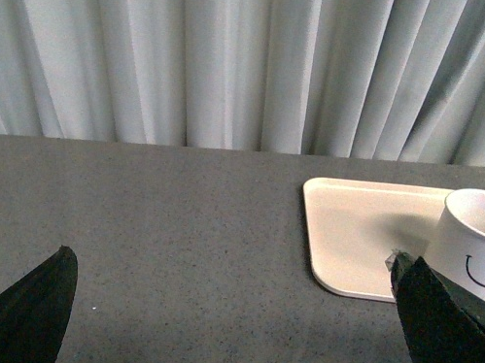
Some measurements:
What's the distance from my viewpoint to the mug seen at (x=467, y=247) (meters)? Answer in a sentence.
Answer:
The distance between the lens and the mug seen at (x=467, y=247) is 0.369 meters.
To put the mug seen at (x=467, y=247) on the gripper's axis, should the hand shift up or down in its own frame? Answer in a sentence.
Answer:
In the gripper's frame, the vertical direction toward the mug seen at (x=467, y=247) is down.
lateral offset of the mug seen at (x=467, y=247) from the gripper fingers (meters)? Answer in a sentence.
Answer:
The lateral shift required before the jaws line up with the mug seen at (x=467, y=247) is 0.252 meters right.
